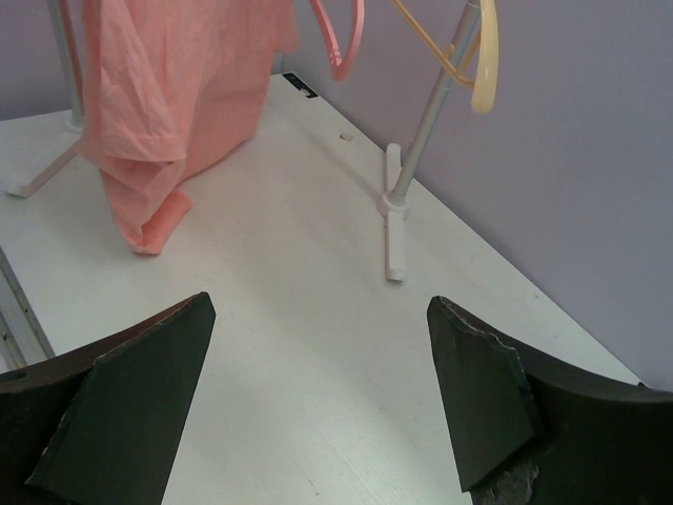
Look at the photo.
- Depth estimate for the spot at pixel column 2, row 280, please. Report lengths in cm. Round it. Number only.
= 53
- Is the spot at pixel column 286, row 155 nearer to the camera than the spot at pixel column 323, row 243, or the other way round?
= spot at pixel column 323, row 243
- For this image, determine the depth of the spot at pixel column 182, row 400. Report lengths in cm. Round it. Number only.
= 12
